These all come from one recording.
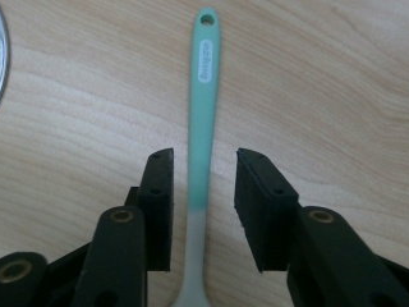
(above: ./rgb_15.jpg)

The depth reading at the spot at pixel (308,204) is 148 millimetres.
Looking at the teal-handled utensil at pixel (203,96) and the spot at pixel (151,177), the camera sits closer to the spot at pixel (151,177).
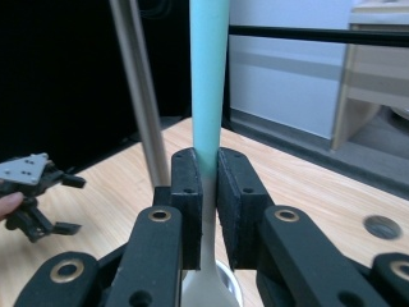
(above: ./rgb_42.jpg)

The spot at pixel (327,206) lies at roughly 498 millimetres from the camera.
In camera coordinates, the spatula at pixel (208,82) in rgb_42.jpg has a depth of 86 millimetres.
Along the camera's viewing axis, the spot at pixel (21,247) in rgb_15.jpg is 130 millimetres out.
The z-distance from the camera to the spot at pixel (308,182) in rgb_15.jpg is 149 millimetres.
